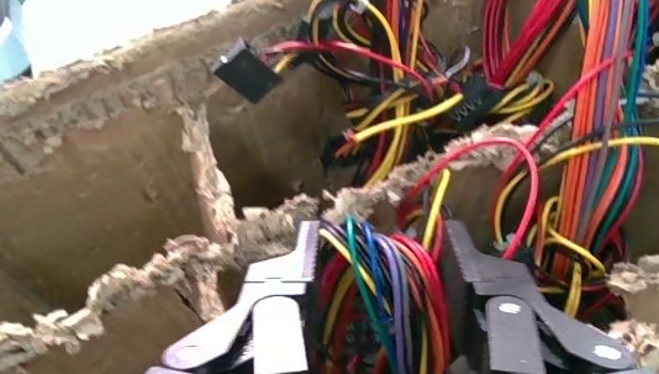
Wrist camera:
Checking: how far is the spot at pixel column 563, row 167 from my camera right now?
177 mm
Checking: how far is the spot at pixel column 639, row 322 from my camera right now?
149 mm
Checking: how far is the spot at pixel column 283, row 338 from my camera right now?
94 mm
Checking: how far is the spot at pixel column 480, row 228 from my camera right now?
202 mm
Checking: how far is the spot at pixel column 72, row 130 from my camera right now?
220 mm
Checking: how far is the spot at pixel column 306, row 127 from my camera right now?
257 mm
